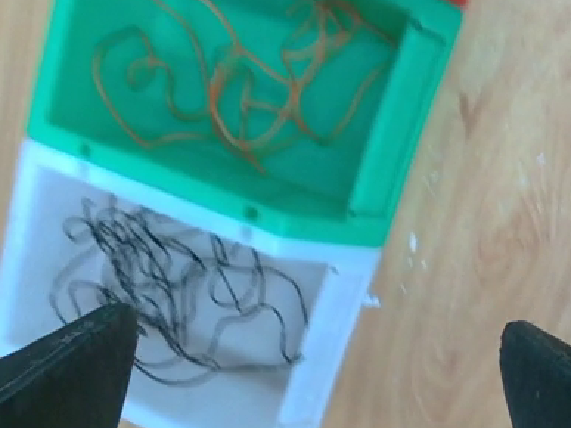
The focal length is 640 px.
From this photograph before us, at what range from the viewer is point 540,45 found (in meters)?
0.317

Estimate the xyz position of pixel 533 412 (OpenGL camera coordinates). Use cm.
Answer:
(4.8, -3.9, -12.0)

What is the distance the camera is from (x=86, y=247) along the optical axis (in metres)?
0.375

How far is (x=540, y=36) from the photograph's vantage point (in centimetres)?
31.7

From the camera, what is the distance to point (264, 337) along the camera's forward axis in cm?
37.9

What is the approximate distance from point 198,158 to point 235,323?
0.106 meters

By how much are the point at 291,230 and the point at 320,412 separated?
11.6cm

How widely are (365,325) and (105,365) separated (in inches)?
9.76

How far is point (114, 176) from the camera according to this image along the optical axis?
12.22 inches

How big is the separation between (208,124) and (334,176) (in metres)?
0.079

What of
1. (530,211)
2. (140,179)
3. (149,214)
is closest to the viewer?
(140,179)

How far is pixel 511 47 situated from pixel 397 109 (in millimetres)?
75

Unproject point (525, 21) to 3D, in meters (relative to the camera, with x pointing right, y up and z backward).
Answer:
(0.121, 0.097, -0.318)

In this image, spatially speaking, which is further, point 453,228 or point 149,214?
point 149,214

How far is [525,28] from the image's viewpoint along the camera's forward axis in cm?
31.8

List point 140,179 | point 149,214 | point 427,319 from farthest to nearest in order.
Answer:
point 149,214
point 427,319
point 140,179

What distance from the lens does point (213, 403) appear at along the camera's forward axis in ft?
1.127

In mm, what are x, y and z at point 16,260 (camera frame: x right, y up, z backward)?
(-140, -25, -338)

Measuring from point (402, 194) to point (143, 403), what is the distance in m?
0.176

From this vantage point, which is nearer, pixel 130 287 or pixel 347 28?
pixel 347 28

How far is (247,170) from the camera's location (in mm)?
348

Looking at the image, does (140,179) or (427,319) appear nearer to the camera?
(140,179)

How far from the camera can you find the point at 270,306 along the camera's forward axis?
376 millimetres
